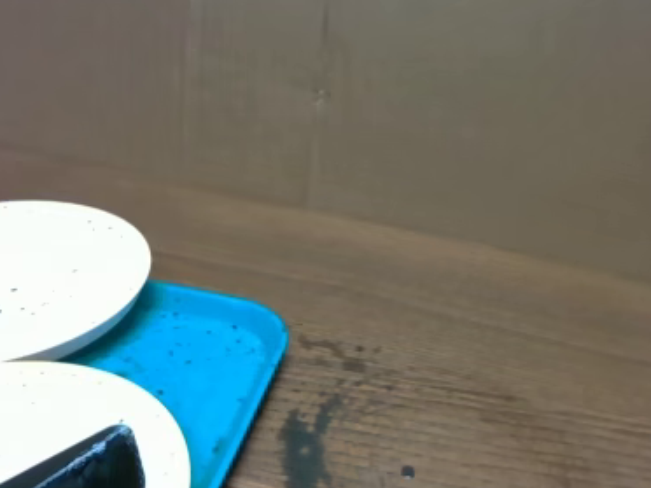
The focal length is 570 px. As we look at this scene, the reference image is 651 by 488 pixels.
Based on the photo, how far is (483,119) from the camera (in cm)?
55.5

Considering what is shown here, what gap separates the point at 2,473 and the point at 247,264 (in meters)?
0.25

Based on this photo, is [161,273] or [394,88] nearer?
[161,273]

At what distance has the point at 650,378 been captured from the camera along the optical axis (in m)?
0.41

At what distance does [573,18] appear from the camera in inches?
19.55

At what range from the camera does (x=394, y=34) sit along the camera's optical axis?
1.800ft

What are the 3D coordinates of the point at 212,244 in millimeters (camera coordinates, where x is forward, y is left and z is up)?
(544, 101, 0)

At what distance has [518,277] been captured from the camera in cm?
54.3

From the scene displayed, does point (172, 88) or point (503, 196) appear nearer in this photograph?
point (503, 196)

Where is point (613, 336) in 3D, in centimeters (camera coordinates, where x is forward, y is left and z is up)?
(46.1, -25.0, -8.1)

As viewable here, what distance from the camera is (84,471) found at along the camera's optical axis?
0.09 m

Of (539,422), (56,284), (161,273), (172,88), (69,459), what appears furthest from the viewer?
(172,88)

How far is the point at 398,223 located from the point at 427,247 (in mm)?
52

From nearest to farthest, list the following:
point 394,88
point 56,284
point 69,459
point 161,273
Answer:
point 69,459 < point 56,284 < point 161,273 < point 394,88

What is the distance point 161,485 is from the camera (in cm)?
28.0

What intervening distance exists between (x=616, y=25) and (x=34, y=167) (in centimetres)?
61.8

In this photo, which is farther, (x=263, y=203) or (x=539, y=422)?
(x=263, y=203)

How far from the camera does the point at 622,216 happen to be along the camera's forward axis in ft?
1.81

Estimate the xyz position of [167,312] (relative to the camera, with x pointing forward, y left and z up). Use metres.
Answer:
(0.434, 0.113, -0.050)

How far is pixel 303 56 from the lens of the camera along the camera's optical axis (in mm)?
582

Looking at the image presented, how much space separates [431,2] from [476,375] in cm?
34.8

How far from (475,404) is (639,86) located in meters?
0.35

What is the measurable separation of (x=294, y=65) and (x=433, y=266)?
24.8 centimetres
